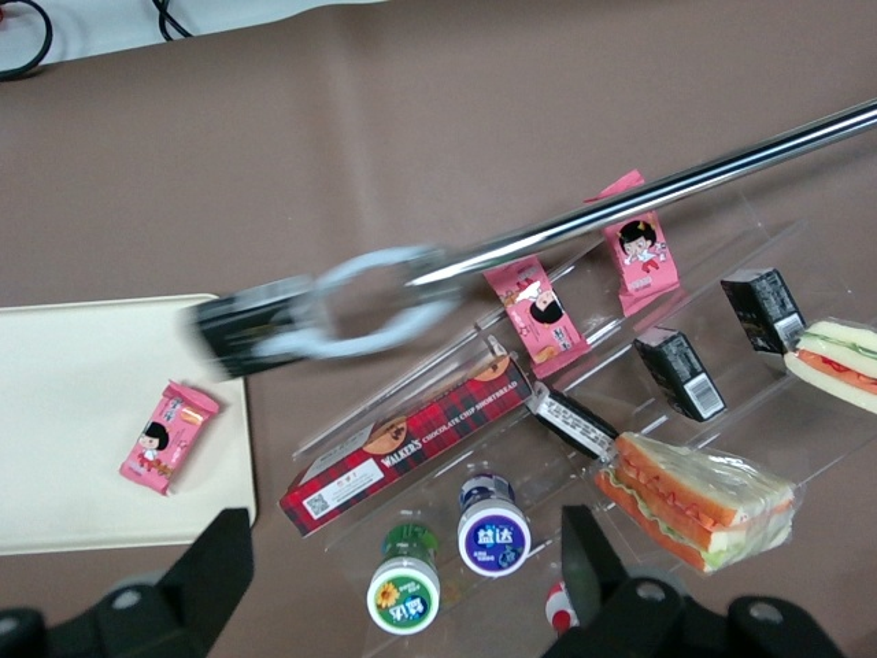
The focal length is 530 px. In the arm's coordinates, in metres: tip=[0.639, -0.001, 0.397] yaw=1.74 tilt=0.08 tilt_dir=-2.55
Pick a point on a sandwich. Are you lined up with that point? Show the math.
Sandwich: pixel (707, 506)
Spot straight below the gripper: (450, 360)
Gap right in the image ≈ 0.159 m
Gap up in the image ≈ -0.063 m
Image right, in the arm's axes = (cos(yaw), sin(yaw)) = (cos(1.74), sin(1.74)) = (-0.168, 0.986)
Image up, in the arm's axes = (-sin(yaw), cos(yaw)) = (-0.986, -0.168)
Move = gap right · image right + gap up · image up = 0.159 · (-0.168, 0.986) + (-0.063) · (-0.986, -0.168) = (0.035, 0.167) m
Target = tip + move = (0.639, -0.001) + (0.035, 0.167) = (0.674, 0.166) m
Length of the move = √(0.035² + 0.167²) = 0.171 m
Lined up (within 0.02 m)? 0.171 ≥ 0.02, so no
